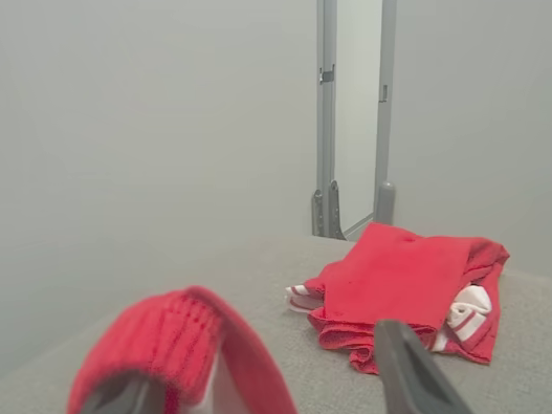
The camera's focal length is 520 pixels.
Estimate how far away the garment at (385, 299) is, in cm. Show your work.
Physical span ≈ 16.7 cm
Edges: (294, 286), (499, 316)
Span in pixels = √((499 - 294)² + (316 - 286)²) = 207 px
Distance from the camera = focal length · physical span / span in pixels = 520 · 16.7 / 207 = 42.0 cm
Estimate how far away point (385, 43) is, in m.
1.081
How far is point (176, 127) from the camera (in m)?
0.859
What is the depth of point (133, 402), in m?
0.081
